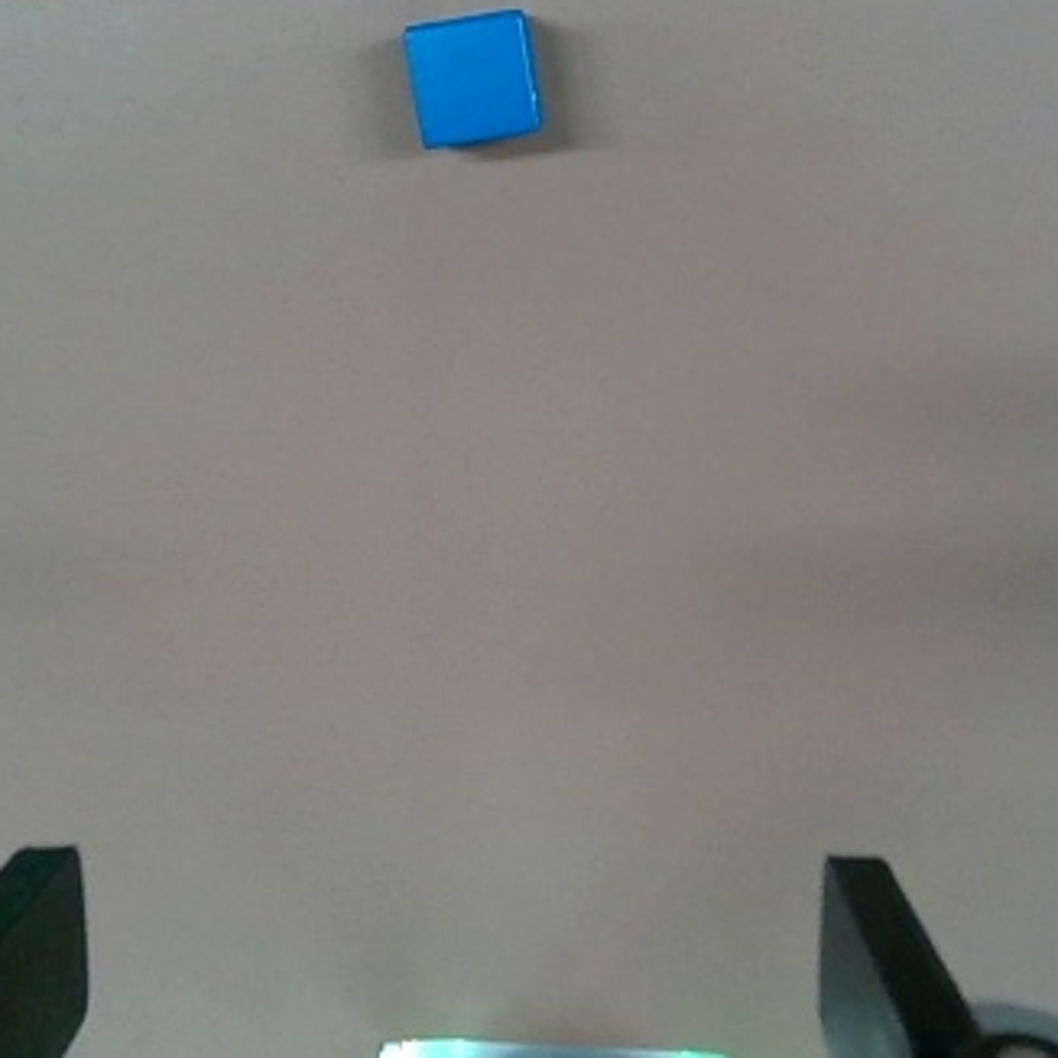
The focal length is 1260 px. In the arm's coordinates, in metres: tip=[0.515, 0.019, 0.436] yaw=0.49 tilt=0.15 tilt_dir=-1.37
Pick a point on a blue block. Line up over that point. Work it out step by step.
Blue block: pixel (472, 66)
Where the gripper would land: (556, 320)
Error right in the picture ≈ -0.031 m
Error up in the picture ≈ 0.113 m
Picture right, in the arm's axes = (cos(yaw), sin(yaw)) = (cos(0.49), sin(0.49)) = (0.882, 0.471)
Picture up, in the arm's axes = (-sin(yaw), cos(yaw)) = (-0.471, 0.882)
Move = error right * picture right + error up * picture up = -0.031 * (0.882, 0.471) + 0.113 * (-0.471, 0.882) = (-0.081, 0.085) m
Target = tip + move = (0.515, 0.019) + (-0.081, 0.085) = (0.434, 0.104) m
Distance to move = sqrt((-0.081)^2 + 0.085^2) = 0.117 m
Lined up before moving (within 0.02 m)? 0.117 >= 0.02, so no
